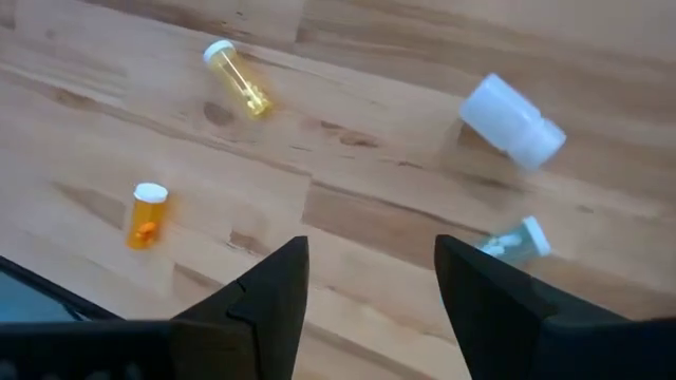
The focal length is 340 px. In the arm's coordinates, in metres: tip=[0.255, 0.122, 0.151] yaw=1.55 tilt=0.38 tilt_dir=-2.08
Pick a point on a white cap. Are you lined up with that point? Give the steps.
White cap: at (536, 235)
Spot straight below the gripper: (431, 178)
Error right in the picture ≈ 0.071 m
Error up in the picture ≈ -0.032 m
Picture right, in the arm's axes = (cos(yaw), sin(yaw)) = (cos(1.55), sin(1.55)) = (0.021, 1.000)
Picture up, in the arm's axes = (-sin(yaw), cos(yaw)) = (-1.000, 0.021)
Move = error right × picture right + error up × picture up = 0.071 × (0.021, 1.000) + (-0.032) × (-1.000, 0.021) = (0.033, 0.070) m
Goal = tip + move = (0.255, 0.122) + (0.033, 0.070) = (0.288, 0.192) m
Distance to move = √(0.033² + 0.070²) = 0.077 m
Lined up (within 0.02 m)? 0.077 ≥ 0.02, so no
